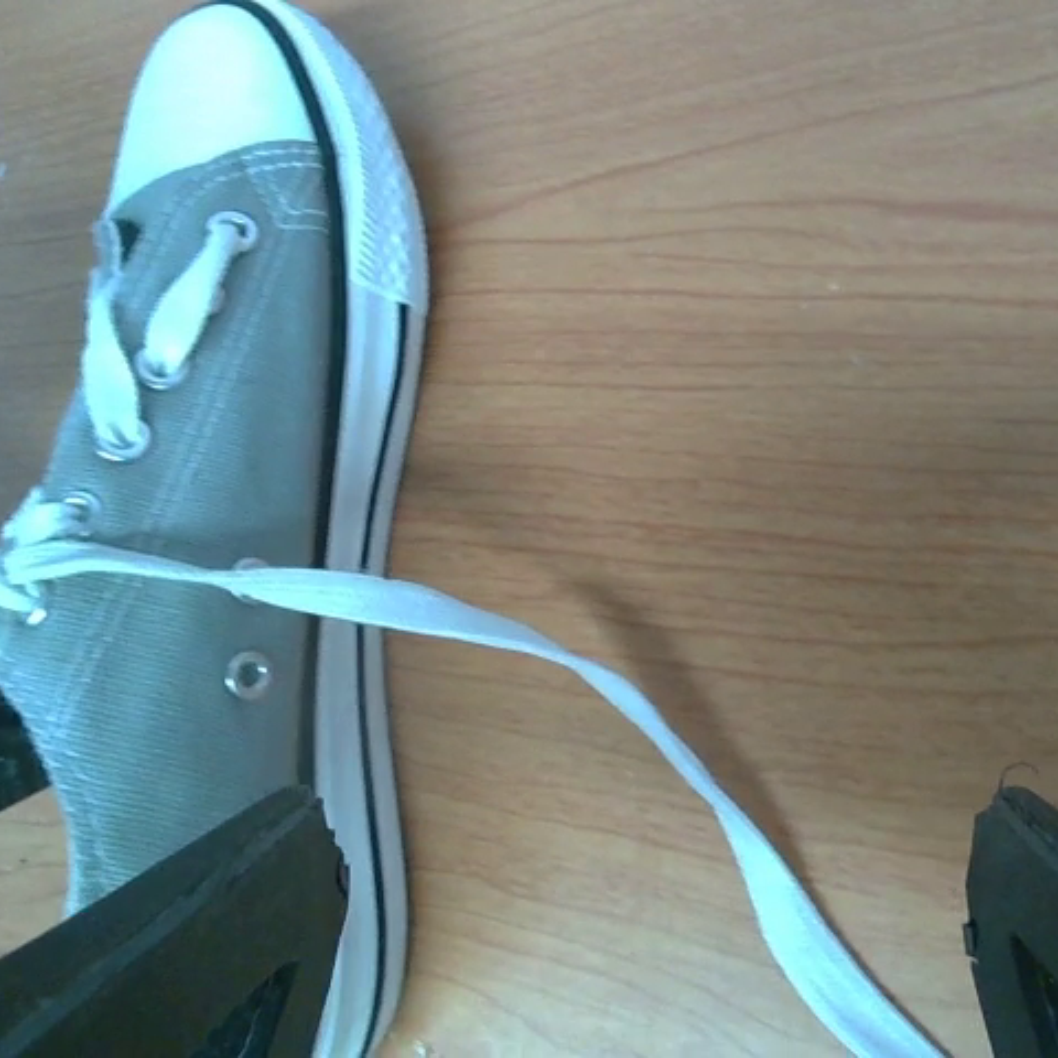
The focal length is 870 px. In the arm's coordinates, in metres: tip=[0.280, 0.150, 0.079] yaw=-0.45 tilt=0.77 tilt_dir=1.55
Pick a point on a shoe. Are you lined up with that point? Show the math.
Shoe: pixel (181, 605)
Spot straight below the gripper: (791, 797)
Error right in the image ≈ -0.100 m
Error up in the image ≈ 0.033 m
Image right, in the arm's axes = (cos(yaw), sin(yaw)) = (cos(-0.45), sin(-0.45)) = (0.900, -0.435)
Image up, in the arm's axes = (-sin(yaw), cos(yaw)) = (0.435, 0.900)
Move = error right * image right + error up * image up = -0.100 * (0.900, -0.435) + 0.033 * (0.435, 0.900) = (-0.076, 0.073) m
New position = tip + move = (0.280, 0.150) + (-0.076, 0.073) = (0.204, 0.223) m
Length of the move = sqrt((-0.076)^2 + 0.073^2) = 0.105 m
Lined up (within 0.02 m)? 0.105 >= 0.02, so no
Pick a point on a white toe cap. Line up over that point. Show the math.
White toe cap: pixel (214, 89)
Spot straight below the gripper: (791, 797)
Error right in the image ≈ -0.114 m
Error up in the image ≈ 0.149 m
Image right, in the arm's axes = (cos(yaw), sin(yaw)) = (cos(-0.45), sin(-0.45)) = (0.900, -0.435)
Image up, in the arm's axes = (-sin(yaw), cos(yaw)) = (0.435, 0.900)
Move = error right * image right + error up * image up = -0.114 * (0.900, -0.435) + 0.149 * (0.435, 0.900) = (-0.038, 0.184) m
New position = tip + move = (0.280, 0.150) + (-0.038, 0.184) = (0.242, 0.334) m
Length of the move = sqrt((-0.038)^2 + 0.184^2) = 0.188 m
Lined up already (within 0.02 m)? 0.188 >= 0.02, so no
